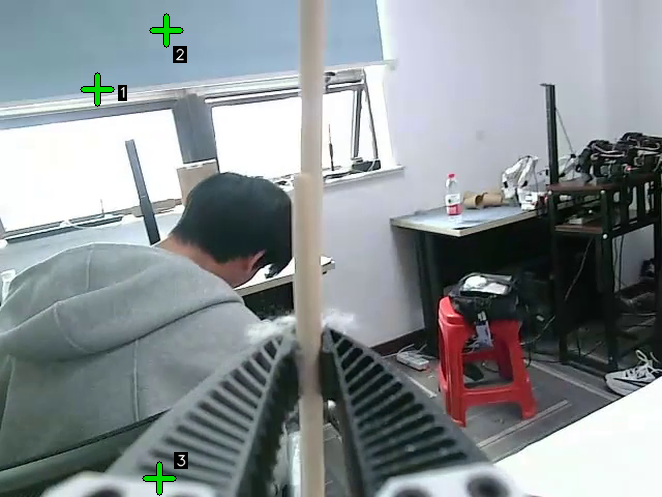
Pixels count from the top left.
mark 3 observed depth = 0.08 m
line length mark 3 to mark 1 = 2.37 m
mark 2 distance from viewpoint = 2.16 m
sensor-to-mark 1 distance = 2.11 m
